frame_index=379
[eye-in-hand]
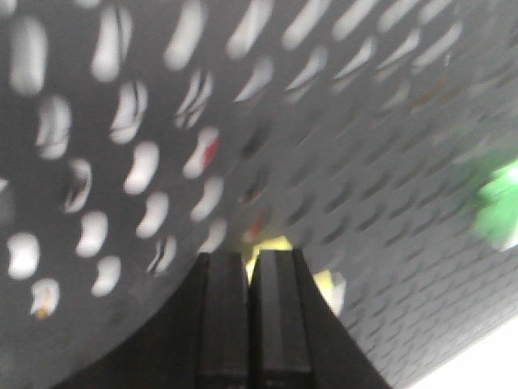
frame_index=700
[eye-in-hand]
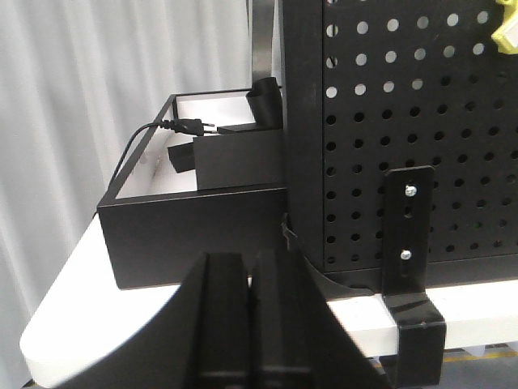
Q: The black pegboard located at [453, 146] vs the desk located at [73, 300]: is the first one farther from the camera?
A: nope
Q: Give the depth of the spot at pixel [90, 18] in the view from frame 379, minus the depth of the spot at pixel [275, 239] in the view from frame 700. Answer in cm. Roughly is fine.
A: -21
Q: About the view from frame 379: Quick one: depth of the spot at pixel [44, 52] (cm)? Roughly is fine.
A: 8
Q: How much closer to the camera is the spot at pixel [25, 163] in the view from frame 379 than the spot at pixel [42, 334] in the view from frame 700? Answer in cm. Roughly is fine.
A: 18
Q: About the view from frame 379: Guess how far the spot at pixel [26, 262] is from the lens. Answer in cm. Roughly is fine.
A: 10
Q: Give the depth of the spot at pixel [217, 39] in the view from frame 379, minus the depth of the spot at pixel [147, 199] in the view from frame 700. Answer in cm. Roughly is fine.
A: -18
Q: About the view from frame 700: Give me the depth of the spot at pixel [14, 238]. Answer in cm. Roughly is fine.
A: 103
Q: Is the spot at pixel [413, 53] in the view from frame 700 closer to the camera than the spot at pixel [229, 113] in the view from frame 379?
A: nope
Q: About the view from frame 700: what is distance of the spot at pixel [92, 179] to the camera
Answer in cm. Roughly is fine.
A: 102
